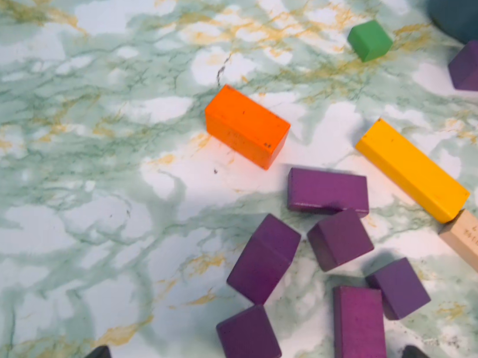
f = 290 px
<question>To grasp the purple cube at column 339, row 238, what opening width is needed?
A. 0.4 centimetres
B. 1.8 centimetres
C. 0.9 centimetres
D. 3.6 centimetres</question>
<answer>D</answer>
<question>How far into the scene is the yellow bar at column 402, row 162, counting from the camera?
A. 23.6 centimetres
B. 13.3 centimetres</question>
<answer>A</answer>
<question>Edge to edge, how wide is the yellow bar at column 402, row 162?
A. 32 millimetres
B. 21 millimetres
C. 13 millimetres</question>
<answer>A</answer>
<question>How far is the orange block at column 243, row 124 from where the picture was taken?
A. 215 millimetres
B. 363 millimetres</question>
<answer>A</answer>
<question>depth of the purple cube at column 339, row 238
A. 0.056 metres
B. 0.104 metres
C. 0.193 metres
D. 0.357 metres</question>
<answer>C</answer>
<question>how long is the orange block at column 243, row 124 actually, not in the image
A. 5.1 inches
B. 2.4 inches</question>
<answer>B</answer>
